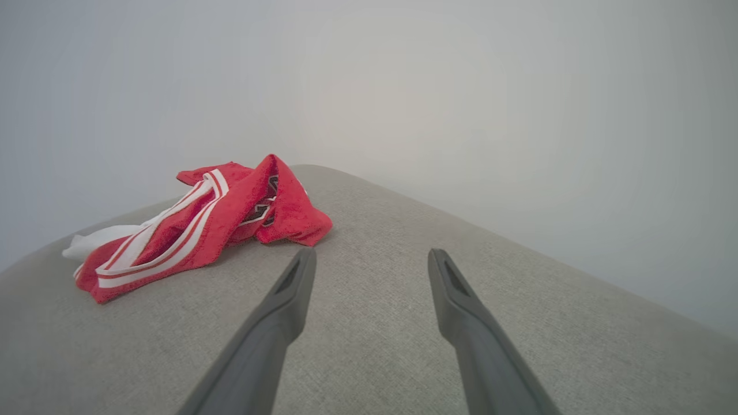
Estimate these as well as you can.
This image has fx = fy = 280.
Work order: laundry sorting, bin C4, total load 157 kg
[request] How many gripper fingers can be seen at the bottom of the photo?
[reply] Two
[request] farther from camera: the surface at (428, 344) than the garment seen at (196, 230)? Answer yes or no.
[reply] no
[request] What's the spatial distance between the surface at (547, 89) and the garment seen at (196, 230) (inches)?
[reply] 19.3
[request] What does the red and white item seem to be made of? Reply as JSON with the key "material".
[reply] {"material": "fabric"}
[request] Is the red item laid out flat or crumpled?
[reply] Crumpled
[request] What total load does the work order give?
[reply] 157 kg
